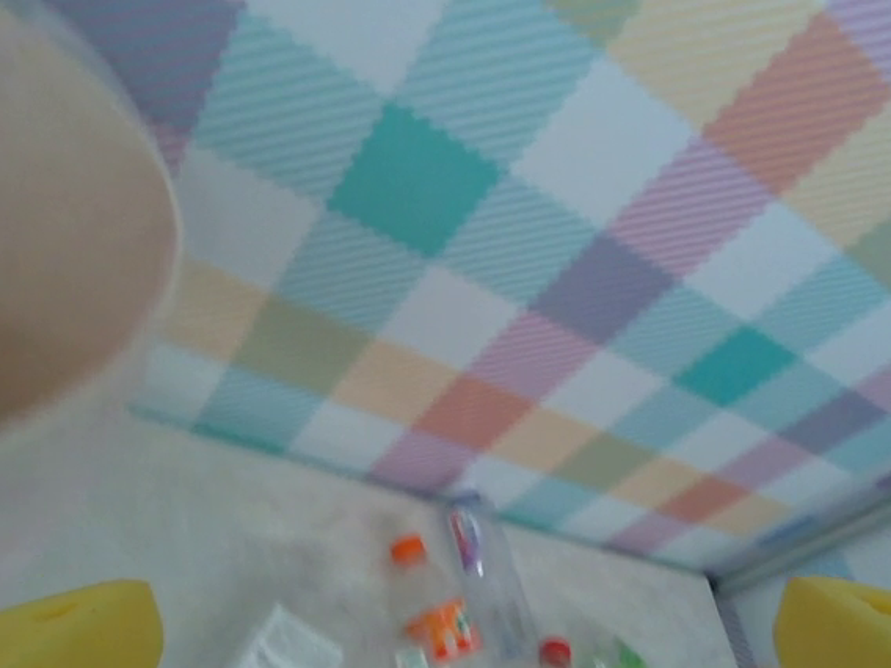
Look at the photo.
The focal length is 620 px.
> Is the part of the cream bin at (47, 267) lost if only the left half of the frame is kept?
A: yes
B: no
B
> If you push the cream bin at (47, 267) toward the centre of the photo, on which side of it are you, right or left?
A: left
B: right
A
